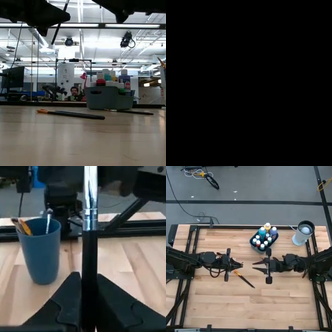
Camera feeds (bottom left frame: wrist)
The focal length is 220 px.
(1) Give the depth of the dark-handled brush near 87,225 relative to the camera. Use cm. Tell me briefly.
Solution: Looks like 9.3 cm.
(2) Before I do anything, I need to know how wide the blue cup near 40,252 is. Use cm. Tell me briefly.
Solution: That'd be about 7.4 cm.
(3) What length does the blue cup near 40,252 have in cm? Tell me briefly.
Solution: 13.9 cm, roughly.
